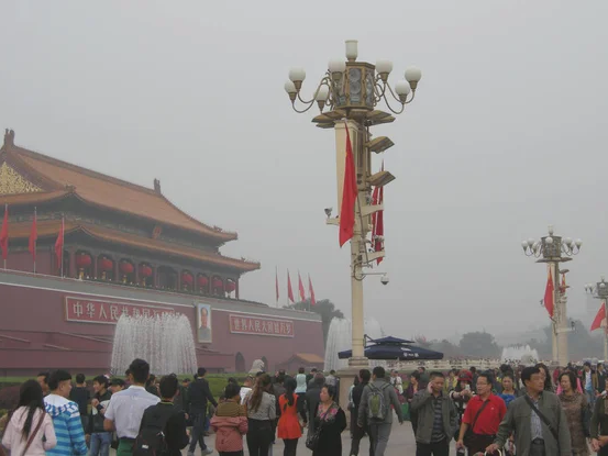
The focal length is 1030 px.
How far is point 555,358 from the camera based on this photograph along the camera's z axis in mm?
28444

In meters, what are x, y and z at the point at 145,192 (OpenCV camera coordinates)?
(-7.03, -1.56, 45.54)

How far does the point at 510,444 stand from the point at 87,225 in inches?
1098

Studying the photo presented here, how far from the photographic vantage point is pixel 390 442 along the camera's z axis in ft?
45.0

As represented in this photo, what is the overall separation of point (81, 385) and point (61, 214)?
23698 mm

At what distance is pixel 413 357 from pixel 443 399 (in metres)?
9.37

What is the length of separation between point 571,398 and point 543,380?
1064 millimetres

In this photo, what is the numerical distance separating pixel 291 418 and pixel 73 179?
101 feet

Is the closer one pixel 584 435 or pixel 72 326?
pixel 584 435

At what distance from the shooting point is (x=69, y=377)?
6442 millimetres

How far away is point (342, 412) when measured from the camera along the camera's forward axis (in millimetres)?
8334

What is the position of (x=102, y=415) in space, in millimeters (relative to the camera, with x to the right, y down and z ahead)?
(-1819, 1699, 9277)

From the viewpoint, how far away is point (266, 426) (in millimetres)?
8744

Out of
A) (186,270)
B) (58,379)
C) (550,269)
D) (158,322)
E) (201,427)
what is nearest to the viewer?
(58,379)

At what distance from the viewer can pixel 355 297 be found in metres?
15.5

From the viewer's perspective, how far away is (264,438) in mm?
8713

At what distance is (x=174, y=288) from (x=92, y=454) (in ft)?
104

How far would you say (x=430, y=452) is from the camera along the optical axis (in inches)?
321

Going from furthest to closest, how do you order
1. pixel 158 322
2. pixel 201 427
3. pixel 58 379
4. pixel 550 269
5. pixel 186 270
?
pixel 186 270 → pixel 158 322 → pixel 550 269 → pixel 201 427 → pixel 58 379

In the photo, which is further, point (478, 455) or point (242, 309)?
point (242, 309)

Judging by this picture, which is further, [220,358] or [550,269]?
[220,358]

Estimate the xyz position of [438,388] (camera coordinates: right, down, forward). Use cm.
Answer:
(107, 128, 814)

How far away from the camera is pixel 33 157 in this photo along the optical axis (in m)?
37.1
